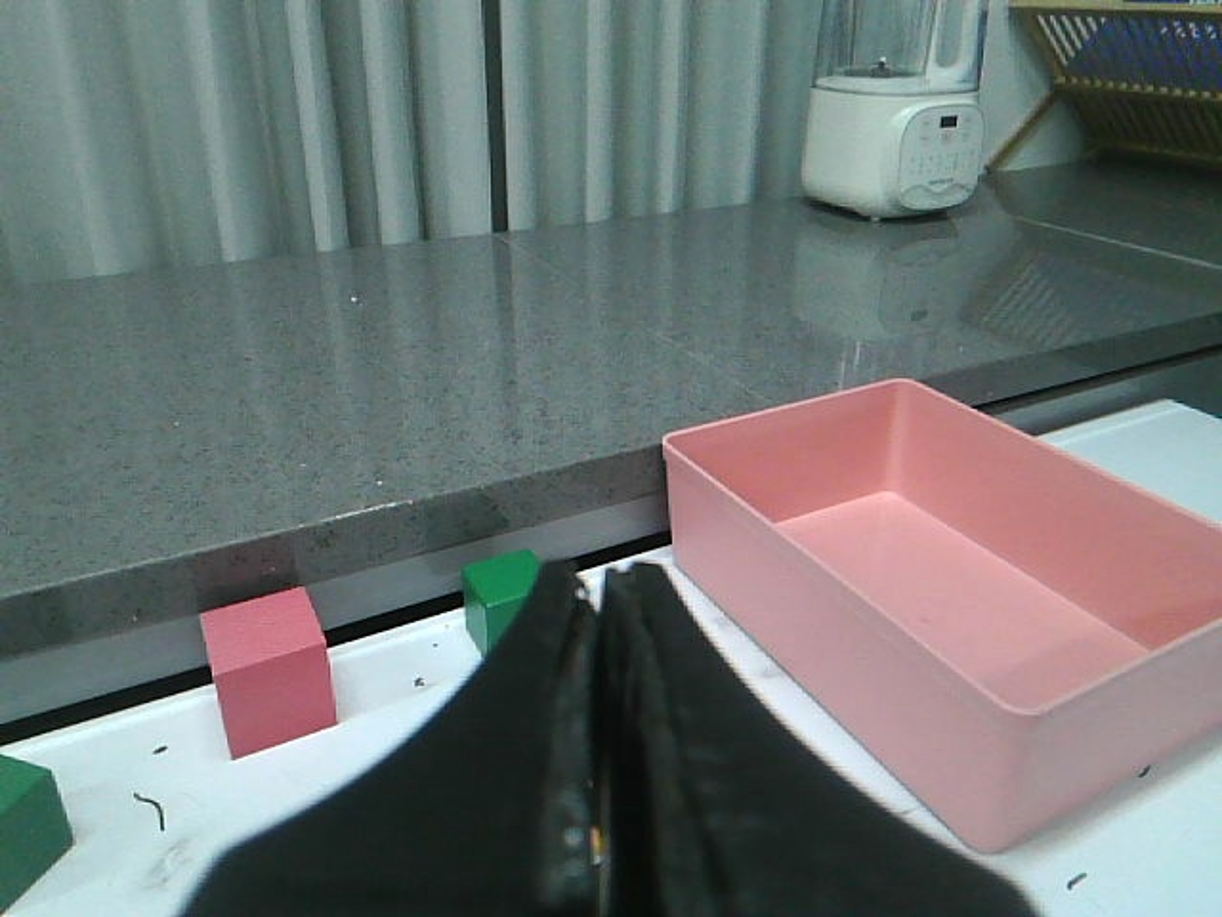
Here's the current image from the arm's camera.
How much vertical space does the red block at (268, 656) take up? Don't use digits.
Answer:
two inches
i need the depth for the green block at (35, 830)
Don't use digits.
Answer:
eighteen inches
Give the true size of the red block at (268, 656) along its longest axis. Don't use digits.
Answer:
three inches
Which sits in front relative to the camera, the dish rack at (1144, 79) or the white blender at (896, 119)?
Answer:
the white blender
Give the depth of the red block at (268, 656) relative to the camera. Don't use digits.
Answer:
twenty inches
